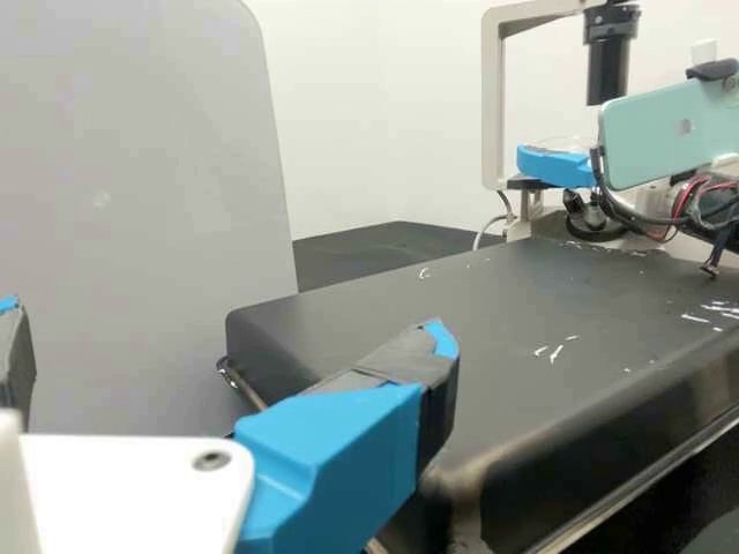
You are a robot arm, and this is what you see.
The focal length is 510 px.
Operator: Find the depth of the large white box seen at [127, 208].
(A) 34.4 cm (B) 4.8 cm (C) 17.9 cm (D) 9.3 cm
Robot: A
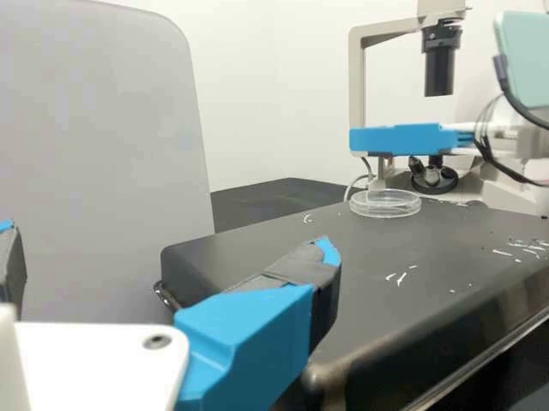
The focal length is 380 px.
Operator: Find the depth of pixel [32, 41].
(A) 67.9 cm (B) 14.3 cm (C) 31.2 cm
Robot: C
